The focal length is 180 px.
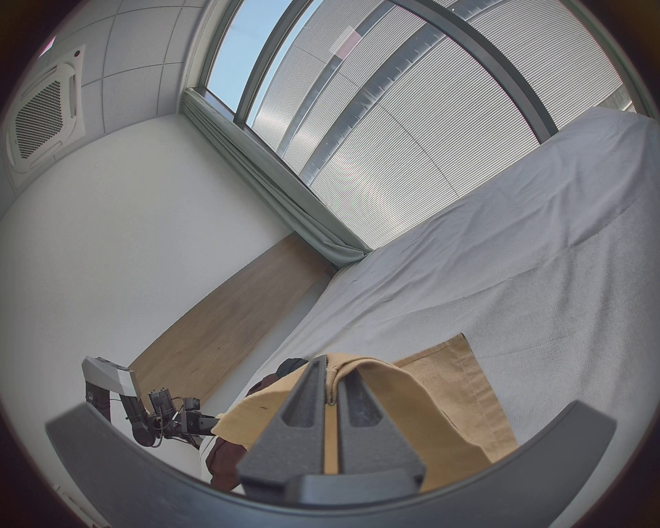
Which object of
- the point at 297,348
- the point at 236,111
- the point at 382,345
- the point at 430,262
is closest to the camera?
the point at 382,345

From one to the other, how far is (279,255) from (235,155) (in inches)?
35.25

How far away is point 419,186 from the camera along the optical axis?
2.983 ft

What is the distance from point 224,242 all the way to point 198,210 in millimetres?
316

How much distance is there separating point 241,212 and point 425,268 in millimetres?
1248

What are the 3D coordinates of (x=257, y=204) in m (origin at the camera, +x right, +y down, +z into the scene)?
(-0.572, -0.481, 1.330)

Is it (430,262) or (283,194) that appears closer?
(430,262)

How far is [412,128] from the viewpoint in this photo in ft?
2.481

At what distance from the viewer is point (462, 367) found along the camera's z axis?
19.6 cm

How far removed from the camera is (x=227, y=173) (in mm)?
1292

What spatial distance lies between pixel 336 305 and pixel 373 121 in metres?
1.027

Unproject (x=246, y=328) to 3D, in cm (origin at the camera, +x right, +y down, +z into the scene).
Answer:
(-45.6, 36.0, 90.8)

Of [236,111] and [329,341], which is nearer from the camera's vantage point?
[329,341]

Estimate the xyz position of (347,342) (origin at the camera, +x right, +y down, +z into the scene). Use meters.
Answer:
(0.054, 0.231, 0.499)

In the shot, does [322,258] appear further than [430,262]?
Yes

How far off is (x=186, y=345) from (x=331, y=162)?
4.481 ft

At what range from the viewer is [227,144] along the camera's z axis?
1170 millimetres

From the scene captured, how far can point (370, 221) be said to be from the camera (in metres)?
1.170

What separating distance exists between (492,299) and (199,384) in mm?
1133

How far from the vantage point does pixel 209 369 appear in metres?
0.707

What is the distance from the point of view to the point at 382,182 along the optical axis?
1000 millimetres

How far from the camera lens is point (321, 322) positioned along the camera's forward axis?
76.5 centimetres

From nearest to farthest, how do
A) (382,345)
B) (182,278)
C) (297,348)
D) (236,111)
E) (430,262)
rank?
(382,345)
(430,262)
(297,348)
(182,278)
(236,111)
